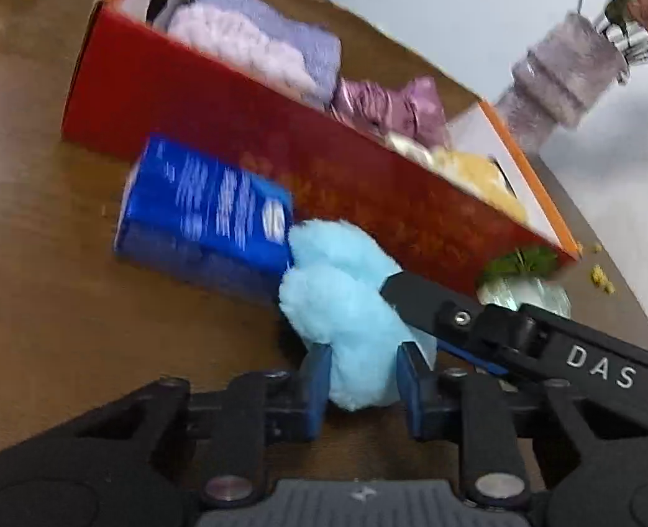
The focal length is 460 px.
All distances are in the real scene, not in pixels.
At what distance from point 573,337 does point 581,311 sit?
359mm

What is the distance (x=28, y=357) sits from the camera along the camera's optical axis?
0.418 ft

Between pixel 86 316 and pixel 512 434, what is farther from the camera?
pixel 86 316

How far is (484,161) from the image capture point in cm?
34.1

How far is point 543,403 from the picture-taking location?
0.088 m

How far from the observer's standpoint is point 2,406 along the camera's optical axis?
0.368 feet

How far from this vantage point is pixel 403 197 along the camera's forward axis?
0.759ft

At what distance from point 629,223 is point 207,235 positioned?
734 mm

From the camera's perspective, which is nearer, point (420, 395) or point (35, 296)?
point (420, 395)

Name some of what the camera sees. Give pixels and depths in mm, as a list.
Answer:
- blue packet [207,209]: 181 mm

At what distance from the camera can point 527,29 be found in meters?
0.910

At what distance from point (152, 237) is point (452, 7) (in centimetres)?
127.9

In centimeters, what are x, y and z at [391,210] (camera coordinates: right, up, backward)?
(3.5, 2.7, -23.8)

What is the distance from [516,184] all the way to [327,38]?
20.1 centimetres

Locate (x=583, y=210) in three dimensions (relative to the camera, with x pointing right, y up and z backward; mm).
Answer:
(461, 90, -732)

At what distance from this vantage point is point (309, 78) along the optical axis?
0.282 m

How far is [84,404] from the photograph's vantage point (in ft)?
0.427

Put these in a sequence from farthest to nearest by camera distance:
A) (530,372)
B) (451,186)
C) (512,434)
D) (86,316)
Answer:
(451,186) > (86,316) > (530,372) > (512,434)
